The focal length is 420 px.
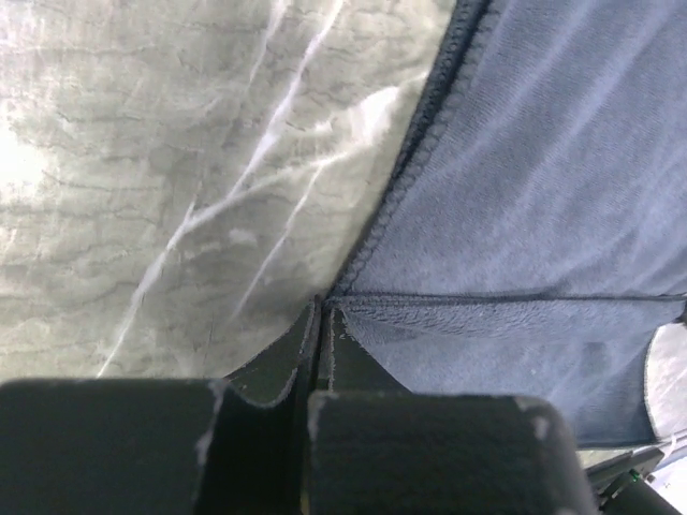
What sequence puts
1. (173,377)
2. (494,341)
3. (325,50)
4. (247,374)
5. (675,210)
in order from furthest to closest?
1. (675,210)
2. (494,341)
3. (173,377)
4. (325,50)
5. (247,374)

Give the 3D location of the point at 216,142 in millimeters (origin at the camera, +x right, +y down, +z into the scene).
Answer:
(-33, -31, 111)

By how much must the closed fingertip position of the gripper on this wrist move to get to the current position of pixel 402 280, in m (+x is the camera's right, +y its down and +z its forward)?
(0.030, -0.010, 0.018)

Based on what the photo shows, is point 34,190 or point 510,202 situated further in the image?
point 510,202

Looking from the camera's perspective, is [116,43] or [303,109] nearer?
[116,43]

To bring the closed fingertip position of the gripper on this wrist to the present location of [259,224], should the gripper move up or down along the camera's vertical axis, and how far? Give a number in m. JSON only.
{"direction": "up", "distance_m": 0.028}

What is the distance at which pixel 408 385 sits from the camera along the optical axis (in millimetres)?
202

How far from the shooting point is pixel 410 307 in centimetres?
17.3

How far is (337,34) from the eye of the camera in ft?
0.369

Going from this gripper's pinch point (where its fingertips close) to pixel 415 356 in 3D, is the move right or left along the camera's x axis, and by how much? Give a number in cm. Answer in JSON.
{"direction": "right", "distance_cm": 4.0}

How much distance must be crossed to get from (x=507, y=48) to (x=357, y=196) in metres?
0.070

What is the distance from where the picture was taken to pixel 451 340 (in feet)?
0.663

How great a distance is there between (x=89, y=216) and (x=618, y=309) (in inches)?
11.24

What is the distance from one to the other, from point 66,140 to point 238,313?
7.0 cm

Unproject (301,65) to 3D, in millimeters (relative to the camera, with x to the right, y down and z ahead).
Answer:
(-11, -52, 112)

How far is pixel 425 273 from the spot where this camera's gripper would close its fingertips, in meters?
0.047

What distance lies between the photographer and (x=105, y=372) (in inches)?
5.02

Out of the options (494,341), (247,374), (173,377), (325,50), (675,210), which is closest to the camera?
(247,374)

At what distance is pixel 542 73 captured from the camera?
150 millimetres

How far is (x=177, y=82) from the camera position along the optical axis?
10.0cm

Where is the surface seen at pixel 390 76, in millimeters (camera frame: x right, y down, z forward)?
(14, -55, 125)

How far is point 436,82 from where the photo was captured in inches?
5.24

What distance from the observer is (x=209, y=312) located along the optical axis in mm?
135

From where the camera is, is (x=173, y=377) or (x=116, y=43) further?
(x=173, y=377)

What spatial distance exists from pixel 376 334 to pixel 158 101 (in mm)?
117

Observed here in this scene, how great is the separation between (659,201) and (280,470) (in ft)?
0.847
